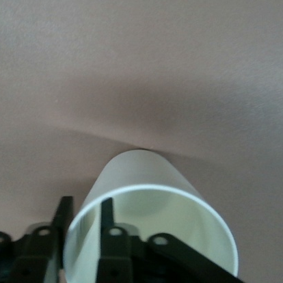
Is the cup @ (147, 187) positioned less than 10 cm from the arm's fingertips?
yes
